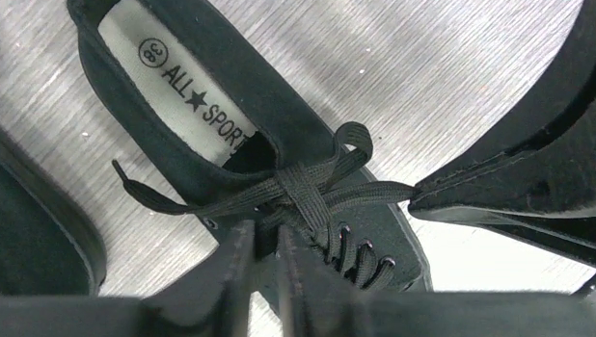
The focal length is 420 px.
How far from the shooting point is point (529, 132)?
118mm

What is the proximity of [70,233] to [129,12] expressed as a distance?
0.340 ft

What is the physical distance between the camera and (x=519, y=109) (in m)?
0.127

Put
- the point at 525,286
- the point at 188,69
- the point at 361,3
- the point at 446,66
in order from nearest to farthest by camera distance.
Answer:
the point at 188,69
the point at 361,3
the point at 446,66
the point at 525,286

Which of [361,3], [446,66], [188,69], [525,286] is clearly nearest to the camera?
[188,69]

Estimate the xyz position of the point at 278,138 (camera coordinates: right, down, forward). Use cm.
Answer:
(-0.8, -1.2, 16.3)

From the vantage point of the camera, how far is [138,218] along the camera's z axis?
21.9 centimetres

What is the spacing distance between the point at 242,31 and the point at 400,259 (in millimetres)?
143

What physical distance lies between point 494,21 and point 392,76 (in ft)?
0.217

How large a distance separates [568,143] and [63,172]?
0.210 m

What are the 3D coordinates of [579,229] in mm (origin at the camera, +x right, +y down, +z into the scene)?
(88, 19, 135)

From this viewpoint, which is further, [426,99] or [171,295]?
[426,99]

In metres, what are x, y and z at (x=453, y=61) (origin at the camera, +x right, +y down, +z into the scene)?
(0.087, -0.061, 0.241)

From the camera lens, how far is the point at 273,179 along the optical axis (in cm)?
15.4

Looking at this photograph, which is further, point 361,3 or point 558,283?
point 558,283

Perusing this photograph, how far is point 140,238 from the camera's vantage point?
22.2cm

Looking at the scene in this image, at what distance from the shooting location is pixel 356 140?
0.611 ft

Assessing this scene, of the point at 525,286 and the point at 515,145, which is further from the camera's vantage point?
the point at 525,286

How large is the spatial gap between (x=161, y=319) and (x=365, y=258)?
173 millimetres

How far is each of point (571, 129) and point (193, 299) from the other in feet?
0.299

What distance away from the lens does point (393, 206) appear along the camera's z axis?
225mm

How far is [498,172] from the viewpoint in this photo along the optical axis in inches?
5.11

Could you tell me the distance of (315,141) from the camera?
178mm
